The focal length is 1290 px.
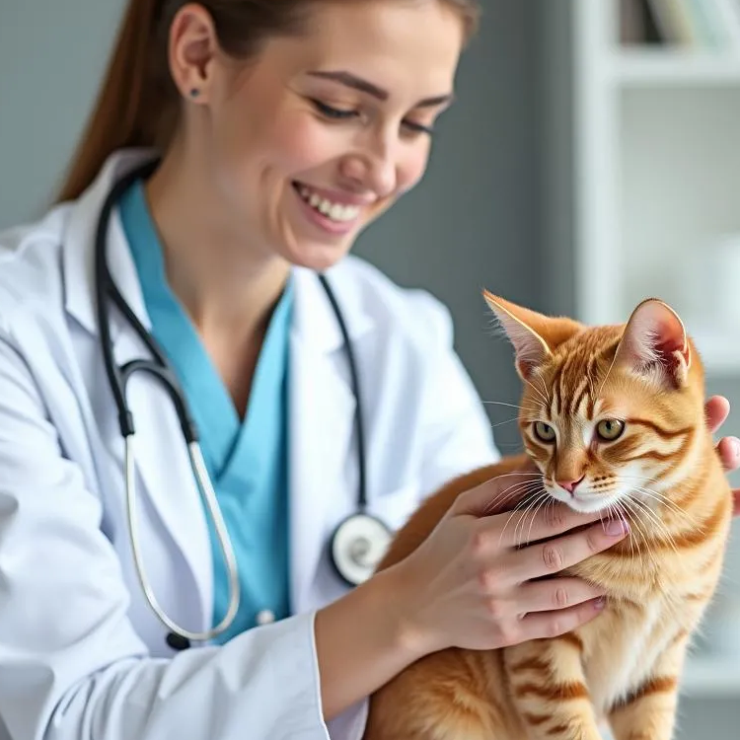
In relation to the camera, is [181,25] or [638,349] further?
[181,25]

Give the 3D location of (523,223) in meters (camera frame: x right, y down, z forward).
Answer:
(0.29, -0.27, 2.42)

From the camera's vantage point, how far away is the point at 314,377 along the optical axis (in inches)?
60.1

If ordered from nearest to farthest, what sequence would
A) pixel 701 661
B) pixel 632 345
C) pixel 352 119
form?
pixel 632 345, pixel 352 119, pixel 701 661

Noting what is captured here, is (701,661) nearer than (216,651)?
No

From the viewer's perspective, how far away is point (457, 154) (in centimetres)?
240

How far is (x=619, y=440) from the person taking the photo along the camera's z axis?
1.03 meters

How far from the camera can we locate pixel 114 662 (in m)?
1.19

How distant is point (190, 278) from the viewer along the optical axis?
60.9 inches

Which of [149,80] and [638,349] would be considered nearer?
[638,349]

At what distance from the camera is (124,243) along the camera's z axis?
4.85ft

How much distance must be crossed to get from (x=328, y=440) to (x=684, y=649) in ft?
1.66

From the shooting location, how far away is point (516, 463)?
1.19 metres

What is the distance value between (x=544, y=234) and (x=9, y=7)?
1057mm

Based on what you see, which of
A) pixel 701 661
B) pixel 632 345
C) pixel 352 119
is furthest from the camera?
pixel 701 661

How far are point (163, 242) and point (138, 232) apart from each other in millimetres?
36

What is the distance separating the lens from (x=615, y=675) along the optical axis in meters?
1.11

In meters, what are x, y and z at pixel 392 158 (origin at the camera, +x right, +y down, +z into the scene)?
(0.02, -0.23, 1.38)

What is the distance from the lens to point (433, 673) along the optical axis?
1.15 metres

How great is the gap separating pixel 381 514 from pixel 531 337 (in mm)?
439

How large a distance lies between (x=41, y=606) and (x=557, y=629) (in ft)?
1.52

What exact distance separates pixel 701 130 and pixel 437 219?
21.0 inches

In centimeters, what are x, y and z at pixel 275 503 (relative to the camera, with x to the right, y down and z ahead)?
(-11, 15, 148)
